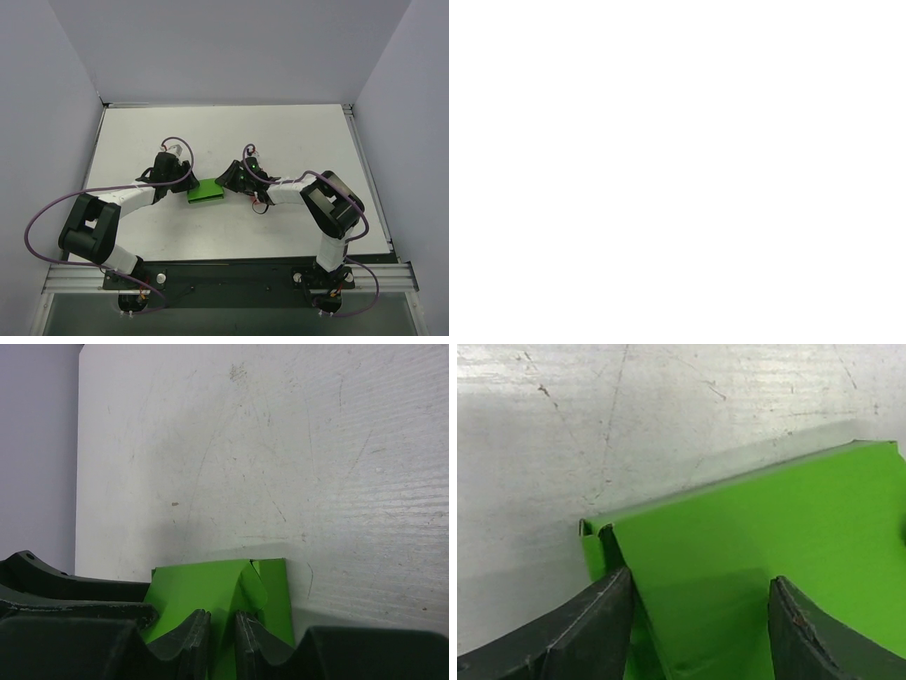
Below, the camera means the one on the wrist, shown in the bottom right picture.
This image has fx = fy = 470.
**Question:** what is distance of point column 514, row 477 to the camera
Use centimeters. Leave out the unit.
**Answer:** 15.6

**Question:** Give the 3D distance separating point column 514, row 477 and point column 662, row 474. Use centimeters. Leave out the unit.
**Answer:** 5.1

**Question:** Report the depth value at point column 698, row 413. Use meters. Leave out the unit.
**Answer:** 0.178

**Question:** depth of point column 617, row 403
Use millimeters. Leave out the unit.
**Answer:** 166

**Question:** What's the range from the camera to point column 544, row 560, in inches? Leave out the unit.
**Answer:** 6.5

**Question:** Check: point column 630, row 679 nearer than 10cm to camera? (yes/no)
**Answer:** no

